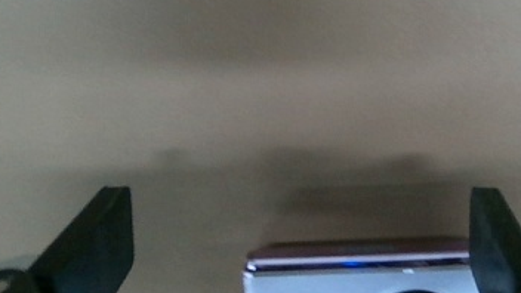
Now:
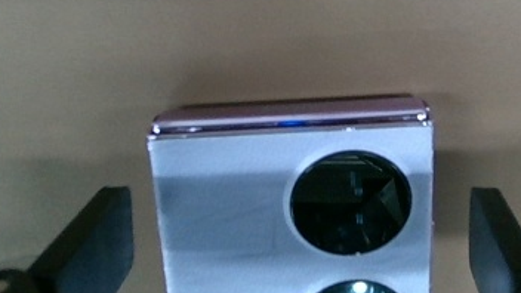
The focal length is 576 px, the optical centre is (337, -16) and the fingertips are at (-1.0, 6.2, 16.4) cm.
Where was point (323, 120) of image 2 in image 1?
[390, 261]
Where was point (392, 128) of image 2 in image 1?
[448, 270]
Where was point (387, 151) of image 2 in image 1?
[446, 292]
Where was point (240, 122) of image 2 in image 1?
[320, 261]
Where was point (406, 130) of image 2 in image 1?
[460, 273]
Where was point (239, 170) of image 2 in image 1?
out of view
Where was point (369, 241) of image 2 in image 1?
out of view
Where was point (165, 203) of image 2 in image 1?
out of view
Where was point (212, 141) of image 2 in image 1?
[298, 279]
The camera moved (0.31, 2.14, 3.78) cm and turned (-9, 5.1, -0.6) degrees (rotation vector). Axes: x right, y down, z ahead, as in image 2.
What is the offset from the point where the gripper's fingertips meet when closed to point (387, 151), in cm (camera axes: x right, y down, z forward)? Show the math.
Match in image 1: (446, 292)
Lens distortion: small, but the shift is too small to rely on once the turn is undone
Depth by eye ≈ 14.8 cm
Right of the camera = (x - centre x) * depth / focal length = (387 - 337) * 14.8 / 576 = 1.3 cm
Down from the camera = (y - centre y) * depth / focal length = (151 - (-16)) * 14.8 / 576 = 4.3 cm
Offset = (right, down, depth) - fingertips = (1.3, 4.3, 14.8) - (-1.0, 6.2, 16.4) = (2.3, -1.9, -1.6) cm
Is that point where the fingertips would close? no
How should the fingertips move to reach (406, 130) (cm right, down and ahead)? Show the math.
Match in image 1: (460, 273)
Lens distortion: small
Without the rotation = (460, 273) rotated by (9, -5.1, 0.6) degrees = (399, 165)
Shift in y = 165 - 130 = 35 px
Pixels from centre = 165 - (-16) = 181 px
Depth = (focal length * move down - pixels from centre * move ahead) / shift = (576 * 2.14 - 181 * 3.78) / 35 = (1232.64 - 684.18) / 35 = 548.46 / 35 = 15.7 cm
Right of the camera = (x - centre x) * depth / focal length = (406 - 337) * 15.7 / 576 = 1.9 cm
Down from the camera = (y - centre y) * depth / focal length = (130 - (-16)) * 15.7 / 576 = 4.0 cm
Offset = (right, down, depth) - fingertips = (1.9, 4.0, 15.7) - (-1.0, 6.2, 16.4) = (2.9, -2.2, -0.7) cm
Is that point where the fingertips would close? no
